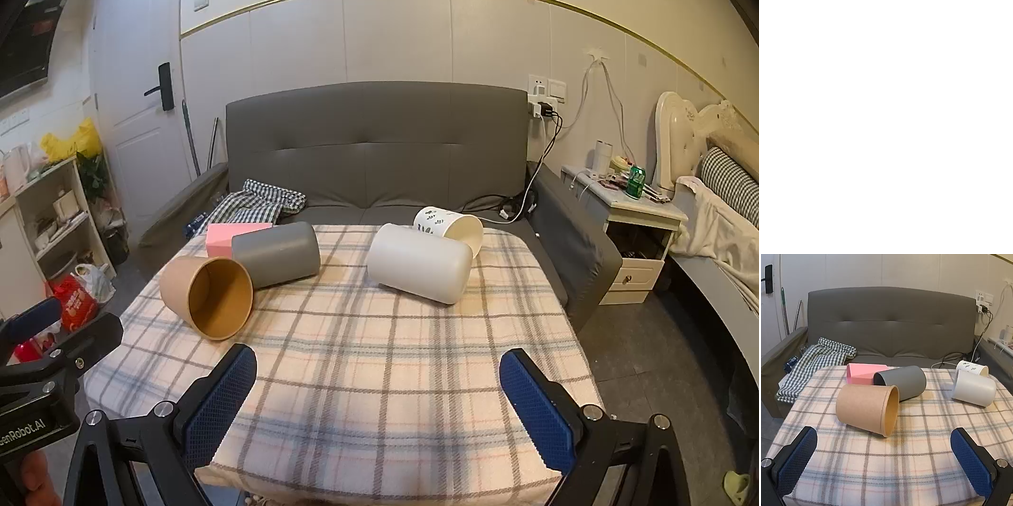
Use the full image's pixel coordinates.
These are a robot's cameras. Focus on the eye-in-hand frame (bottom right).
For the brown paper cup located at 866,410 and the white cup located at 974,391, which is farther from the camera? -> The white cup
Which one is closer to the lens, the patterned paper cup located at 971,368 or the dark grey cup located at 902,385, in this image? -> The dark grey cup
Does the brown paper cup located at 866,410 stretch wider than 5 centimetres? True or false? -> True
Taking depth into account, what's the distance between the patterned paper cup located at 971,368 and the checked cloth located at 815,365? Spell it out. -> Seventy-four centimetres
